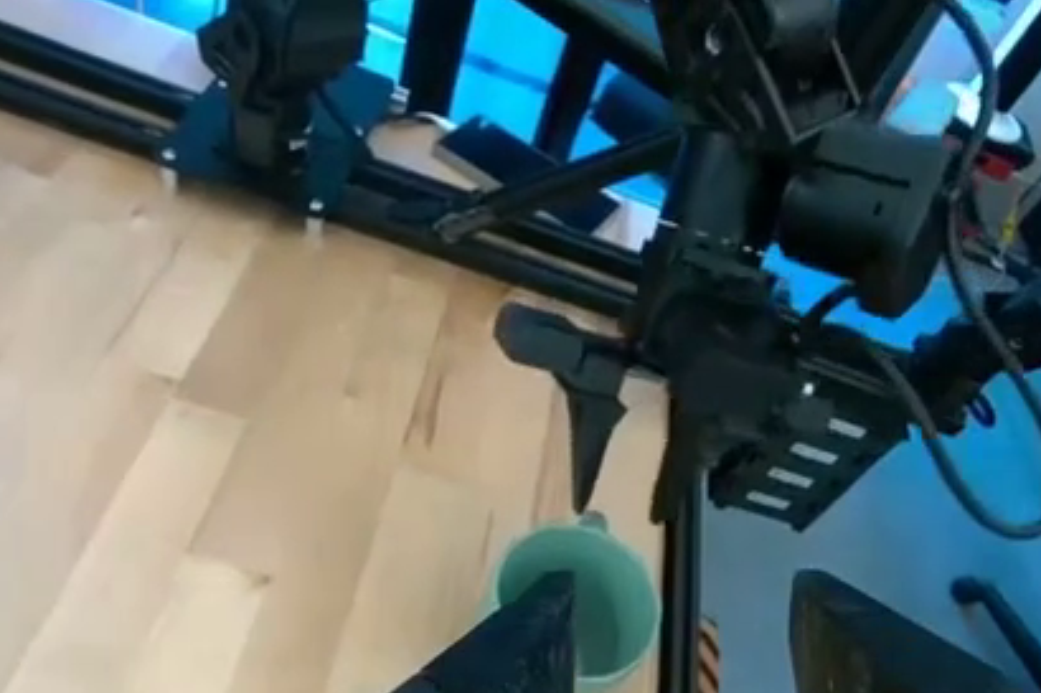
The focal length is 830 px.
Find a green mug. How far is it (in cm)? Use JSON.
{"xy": [615, 592], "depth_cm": 46.0}
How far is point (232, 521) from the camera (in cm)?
48.4
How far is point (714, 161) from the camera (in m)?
0.387
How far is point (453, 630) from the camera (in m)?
0.493
